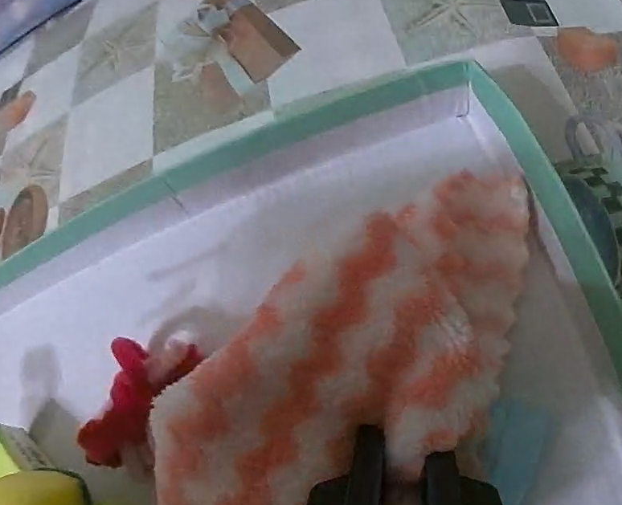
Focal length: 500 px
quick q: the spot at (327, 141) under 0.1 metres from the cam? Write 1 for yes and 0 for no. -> 0
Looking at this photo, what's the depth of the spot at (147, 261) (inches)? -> 7.8 inches
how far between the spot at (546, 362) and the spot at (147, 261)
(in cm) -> 15.7 centimetres
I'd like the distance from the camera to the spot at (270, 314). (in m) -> 0.121 metres
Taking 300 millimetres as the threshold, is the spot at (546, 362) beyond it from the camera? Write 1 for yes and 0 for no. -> 0
